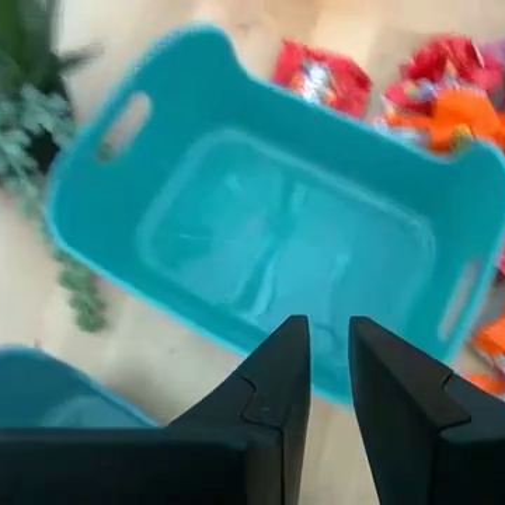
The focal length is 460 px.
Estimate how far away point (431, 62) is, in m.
0.297
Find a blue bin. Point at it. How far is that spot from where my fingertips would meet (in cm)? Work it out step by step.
Where the fingertips would meet: at (337, 336), depth ≈ 11.0 cm
Blue bin: at (261, 215), depth ≈ 29.4 cm
Forward = object depth − fingertip depth = 29.4 − 11.0 = 18.4 cm
Right of the fingertips ≈ -3.2 cm
Down from the fingertips ≈ -4.6 cm
Straight-line distance = √(forward² + right² + down²) = √(18.4² + (-3.2)² + (-4.6)²) = 19.2 cm
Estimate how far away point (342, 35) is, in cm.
33.9
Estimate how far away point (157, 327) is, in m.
0.277
